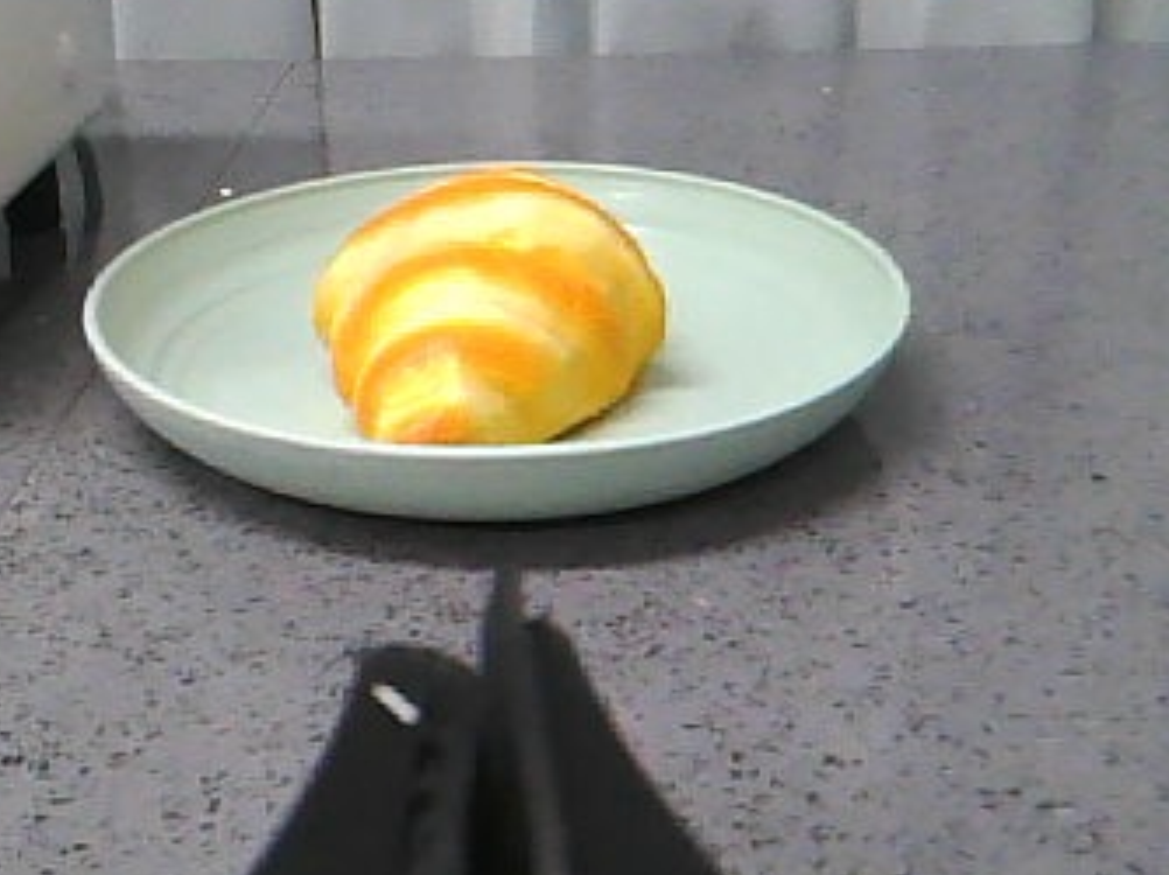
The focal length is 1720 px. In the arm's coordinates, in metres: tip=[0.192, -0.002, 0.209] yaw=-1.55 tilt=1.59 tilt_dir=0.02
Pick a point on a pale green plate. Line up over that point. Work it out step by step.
Pale green plate: pixel (785, 306)
Where the gripper would land: below the image
Error right in the image ≈ 0.079 m
Error up in the image ≈ 0.322 m
Image right, in the arm's axes = (cos(yaw), sin(yaw)) = (cos(-1.55), sin(-1.55)) = (0.021, -1.000)
Image up, in the arm's axes = (-sin(yaw), cos(yaw)) = (1.000, 0.021)
Move = error right × image right + error up × image up = 0.079 × (0.021, -1.000) + 0.322 × (1.000, 0.021) = (0.324, -0.072) m
Goal = tip + move = (0.192, -0.002) + (0.324, -0.072) = (0.516, -0.074) m
Length of the move = √(0.324² + (-0.072)²) = 0.332 m
Lined up to begin with (within 0.02 m)? 0.332 ≥ 0.02, so no
